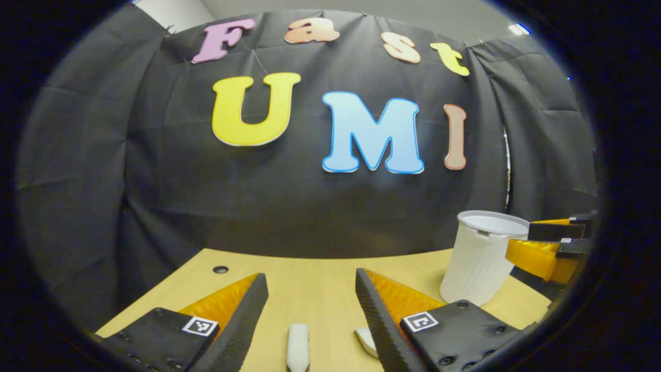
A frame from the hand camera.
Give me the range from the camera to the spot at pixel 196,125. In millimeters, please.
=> Looks like 494mm.
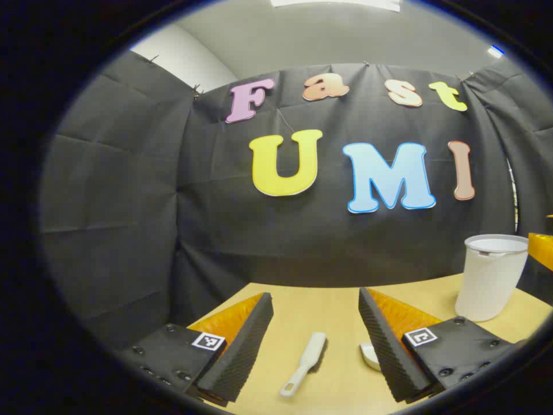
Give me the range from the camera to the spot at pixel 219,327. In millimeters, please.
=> Looks like 84mm.
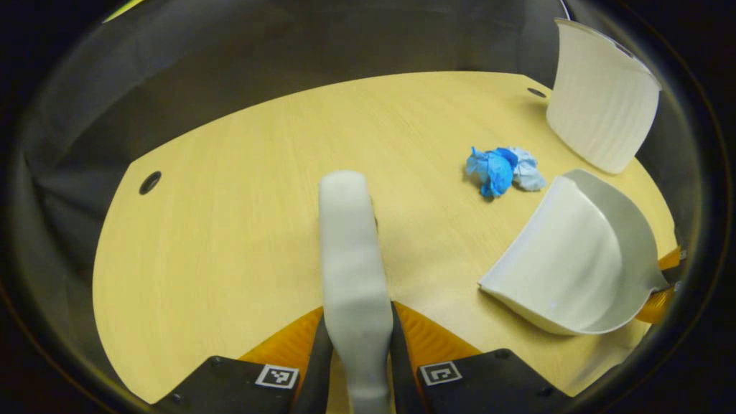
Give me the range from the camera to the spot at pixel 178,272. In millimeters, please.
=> Looks like 165mm.
